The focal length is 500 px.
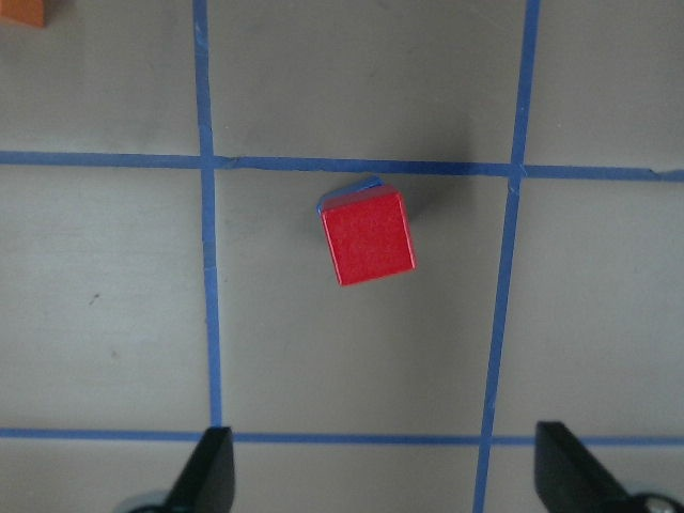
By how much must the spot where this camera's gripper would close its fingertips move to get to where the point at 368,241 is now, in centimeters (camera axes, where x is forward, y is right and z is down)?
(15.9, 0.4, -6.8)

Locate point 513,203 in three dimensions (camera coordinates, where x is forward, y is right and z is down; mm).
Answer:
(390, 133, -42)

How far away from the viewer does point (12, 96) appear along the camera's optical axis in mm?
366

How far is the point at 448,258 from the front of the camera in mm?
401

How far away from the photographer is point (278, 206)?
15.31 inches

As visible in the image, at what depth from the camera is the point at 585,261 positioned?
1.320 ft

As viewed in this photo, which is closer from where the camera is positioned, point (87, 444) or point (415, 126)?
point (415, 126)

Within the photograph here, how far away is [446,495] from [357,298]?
20.8cm

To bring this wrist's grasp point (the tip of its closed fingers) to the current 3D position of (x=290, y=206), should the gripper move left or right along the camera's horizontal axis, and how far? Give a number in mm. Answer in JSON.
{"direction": "left", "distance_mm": 54}

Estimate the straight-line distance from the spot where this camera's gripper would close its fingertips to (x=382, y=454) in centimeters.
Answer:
30.9

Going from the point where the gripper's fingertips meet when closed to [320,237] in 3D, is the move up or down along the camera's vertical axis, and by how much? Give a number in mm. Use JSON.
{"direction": "up", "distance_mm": 73}

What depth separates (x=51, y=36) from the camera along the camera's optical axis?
14.03 inches

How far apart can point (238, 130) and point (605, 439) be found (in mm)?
412

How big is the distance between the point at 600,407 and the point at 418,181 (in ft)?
0.85

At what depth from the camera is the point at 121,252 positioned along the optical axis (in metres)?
0.40

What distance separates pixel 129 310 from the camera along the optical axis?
40.8cm

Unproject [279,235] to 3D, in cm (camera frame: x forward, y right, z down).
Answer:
(39.5, -5.1, -1.7)

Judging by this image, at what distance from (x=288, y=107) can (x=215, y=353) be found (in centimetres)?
20.9

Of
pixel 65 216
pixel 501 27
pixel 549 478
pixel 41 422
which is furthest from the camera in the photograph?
pixel 41 422

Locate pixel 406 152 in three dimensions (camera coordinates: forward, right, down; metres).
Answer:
(0.380, 0.048, -0.080)

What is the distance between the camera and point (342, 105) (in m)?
0.37

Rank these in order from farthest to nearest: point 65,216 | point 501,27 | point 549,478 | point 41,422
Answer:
point 41,422, point 65,216, point 501,27, point 549,478

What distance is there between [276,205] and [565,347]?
0.885ft

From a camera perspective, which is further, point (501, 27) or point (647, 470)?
point (647, 470)

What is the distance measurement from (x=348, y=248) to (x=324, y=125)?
10.9cm

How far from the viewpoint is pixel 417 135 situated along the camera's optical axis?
37.7cm

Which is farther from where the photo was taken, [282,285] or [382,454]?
[382,454]
